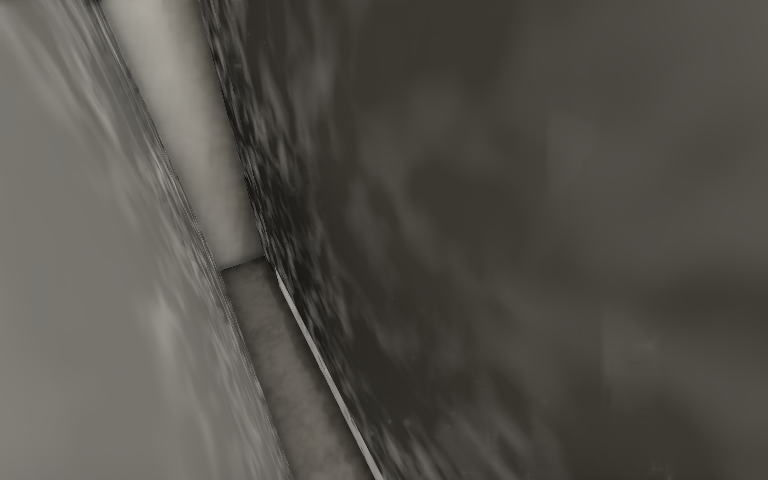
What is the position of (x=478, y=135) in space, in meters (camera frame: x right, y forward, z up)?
(0.028, 0.089, 0.031)

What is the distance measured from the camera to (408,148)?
0.388 ft

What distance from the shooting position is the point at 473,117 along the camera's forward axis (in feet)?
0.29

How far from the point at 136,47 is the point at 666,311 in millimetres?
547

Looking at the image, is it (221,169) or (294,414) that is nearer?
(294,414)

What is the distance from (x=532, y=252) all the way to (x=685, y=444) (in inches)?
2.14

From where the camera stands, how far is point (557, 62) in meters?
0.07

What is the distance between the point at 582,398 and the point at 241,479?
137mm

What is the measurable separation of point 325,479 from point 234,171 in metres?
0.53

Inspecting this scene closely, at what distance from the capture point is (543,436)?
0.353ft

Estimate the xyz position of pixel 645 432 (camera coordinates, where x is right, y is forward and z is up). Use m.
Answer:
(0.067, 0.076, -0.049)

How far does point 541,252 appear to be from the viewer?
0.275ft

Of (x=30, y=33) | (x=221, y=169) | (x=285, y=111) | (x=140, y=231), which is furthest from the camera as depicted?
(x=221, y=169)

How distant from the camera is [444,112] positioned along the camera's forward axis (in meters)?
0.10

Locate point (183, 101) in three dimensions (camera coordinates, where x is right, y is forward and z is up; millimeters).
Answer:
(-294, 433, 203)

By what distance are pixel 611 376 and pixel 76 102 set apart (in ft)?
0.62

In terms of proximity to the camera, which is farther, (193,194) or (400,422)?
(193,194)

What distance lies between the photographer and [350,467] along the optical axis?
0.45 m

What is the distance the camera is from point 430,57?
0.09 metres

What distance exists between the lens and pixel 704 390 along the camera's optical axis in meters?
0.06

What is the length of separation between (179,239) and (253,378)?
0.28m

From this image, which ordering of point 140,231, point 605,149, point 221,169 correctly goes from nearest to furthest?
point 605,149 → point 140,231 → point 221,169

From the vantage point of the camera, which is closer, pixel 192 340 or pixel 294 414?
pixel 192 340
